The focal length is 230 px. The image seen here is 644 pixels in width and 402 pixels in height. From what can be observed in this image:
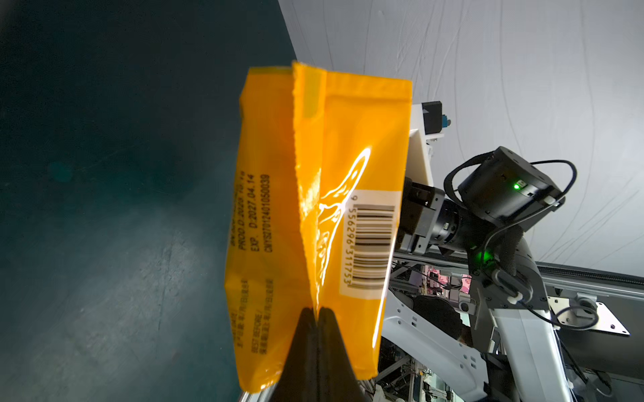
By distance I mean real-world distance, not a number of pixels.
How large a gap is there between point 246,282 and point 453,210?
24.6 cm

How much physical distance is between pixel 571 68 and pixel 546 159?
0.154 m

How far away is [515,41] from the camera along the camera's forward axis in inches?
13.67

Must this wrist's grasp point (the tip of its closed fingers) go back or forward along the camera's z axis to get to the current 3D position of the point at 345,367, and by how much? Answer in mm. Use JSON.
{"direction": "back", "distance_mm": 33}

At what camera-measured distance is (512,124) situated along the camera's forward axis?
414 mm

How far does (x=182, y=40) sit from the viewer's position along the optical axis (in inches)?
9.40

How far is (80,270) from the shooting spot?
177 millimetres

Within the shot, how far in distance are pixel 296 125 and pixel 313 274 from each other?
4.9cm

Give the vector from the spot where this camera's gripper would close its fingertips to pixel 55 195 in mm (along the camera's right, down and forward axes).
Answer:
(-193, -51, 69)

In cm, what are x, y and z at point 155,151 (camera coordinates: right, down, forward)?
(-16.0, -4.1, 22.1)

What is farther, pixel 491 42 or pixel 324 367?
pixel 491 42

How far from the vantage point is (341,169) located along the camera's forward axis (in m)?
0.081

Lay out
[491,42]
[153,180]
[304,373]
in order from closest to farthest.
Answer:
[304,373] < [153,180] < [491,42]

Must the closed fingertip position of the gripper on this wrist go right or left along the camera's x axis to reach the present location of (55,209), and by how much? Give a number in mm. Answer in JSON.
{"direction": "left", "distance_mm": 193}

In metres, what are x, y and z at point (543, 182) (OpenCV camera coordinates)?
(0.218, -0.012, 0.218)

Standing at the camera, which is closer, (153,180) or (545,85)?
(153,180)

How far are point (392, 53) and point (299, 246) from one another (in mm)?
449

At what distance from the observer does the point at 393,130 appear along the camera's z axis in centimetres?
8.0

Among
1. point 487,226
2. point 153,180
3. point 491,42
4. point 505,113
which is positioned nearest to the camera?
point 153,180

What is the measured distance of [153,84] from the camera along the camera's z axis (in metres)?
0.217

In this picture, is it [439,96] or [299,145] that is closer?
[299,145]

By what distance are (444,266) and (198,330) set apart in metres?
0.700

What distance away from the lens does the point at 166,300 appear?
0.235 metres

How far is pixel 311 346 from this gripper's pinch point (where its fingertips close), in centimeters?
2.3

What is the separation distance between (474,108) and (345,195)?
0.465 meters

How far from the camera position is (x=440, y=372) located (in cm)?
38.1

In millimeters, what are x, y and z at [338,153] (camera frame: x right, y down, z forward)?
(7, -14, 80)
